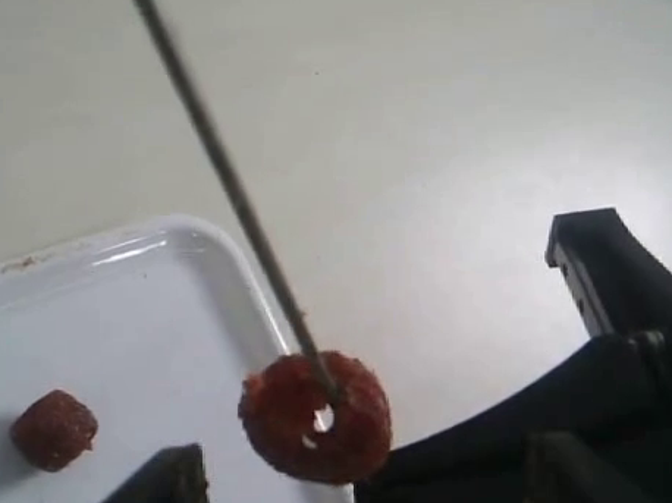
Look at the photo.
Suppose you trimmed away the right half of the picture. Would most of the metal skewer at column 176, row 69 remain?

yes

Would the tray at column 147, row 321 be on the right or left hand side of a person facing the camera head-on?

right

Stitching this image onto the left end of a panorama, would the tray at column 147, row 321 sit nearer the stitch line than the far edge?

no

